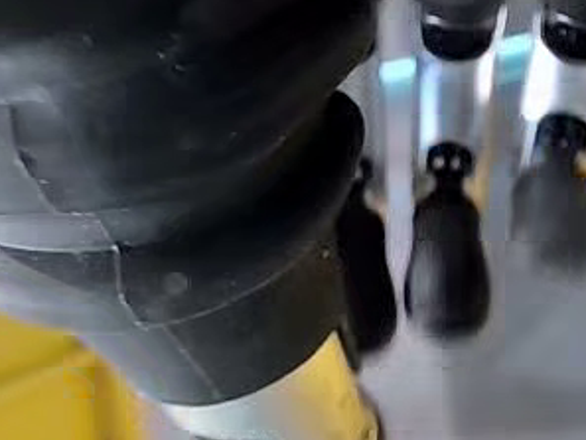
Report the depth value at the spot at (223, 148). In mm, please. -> 63
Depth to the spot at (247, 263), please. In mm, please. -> 76
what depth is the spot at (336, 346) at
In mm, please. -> 105
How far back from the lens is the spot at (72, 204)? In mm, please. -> 66
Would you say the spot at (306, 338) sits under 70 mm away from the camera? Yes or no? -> No
